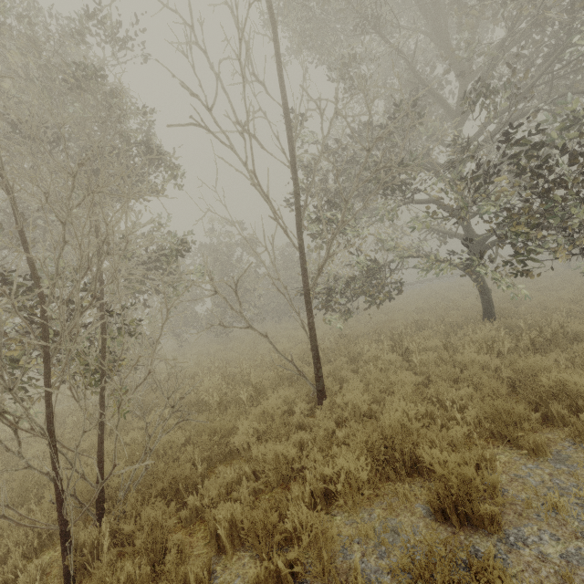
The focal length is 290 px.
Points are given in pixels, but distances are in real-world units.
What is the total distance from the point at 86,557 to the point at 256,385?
4260 mm

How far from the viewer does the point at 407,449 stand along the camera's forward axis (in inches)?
158

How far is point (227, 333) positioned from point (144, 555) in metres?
13.9

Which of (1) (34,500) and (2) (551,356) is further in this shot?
(2) (551,356)

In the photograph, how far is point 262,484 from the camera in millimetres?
4410

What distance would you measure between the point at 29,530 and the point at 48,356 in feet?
8.13

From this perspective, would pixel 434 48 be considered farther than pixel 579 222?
Yes

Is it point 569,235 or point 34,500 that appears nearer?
point 34,500

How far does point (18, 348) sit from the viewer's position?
477 centimetres

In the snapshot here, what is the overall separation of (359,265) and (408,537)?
22.5 feet

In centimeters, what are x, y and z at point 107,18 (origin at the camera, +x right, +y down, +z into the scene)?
(-396, -586, 626)

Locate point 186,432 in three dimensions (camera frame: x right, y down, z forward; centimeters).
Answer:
(-229, 306, 634)

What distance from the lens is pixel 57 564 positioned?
149 inches

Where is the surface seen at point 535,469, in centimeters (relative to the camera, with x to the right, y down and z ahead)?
(307, 224, 368)

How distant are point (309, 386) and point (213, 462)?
2.68 metres

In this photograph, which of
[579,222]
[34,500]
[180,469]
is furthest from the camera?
[579,222]

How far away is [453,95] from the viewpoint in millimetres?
13609

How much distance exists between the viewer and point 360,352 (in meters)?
9.35

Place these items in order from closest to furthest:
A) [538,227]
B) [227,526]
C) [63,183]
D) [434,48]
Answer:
[227,526] < [538,227] < [63,183] < [434,48]

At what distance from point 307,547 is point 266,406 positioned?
9.89 feet

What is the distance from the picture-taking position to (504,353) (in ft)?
23.8

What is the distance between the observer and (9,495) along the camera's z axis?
4777 mm

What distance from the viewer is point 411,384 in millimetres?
6121
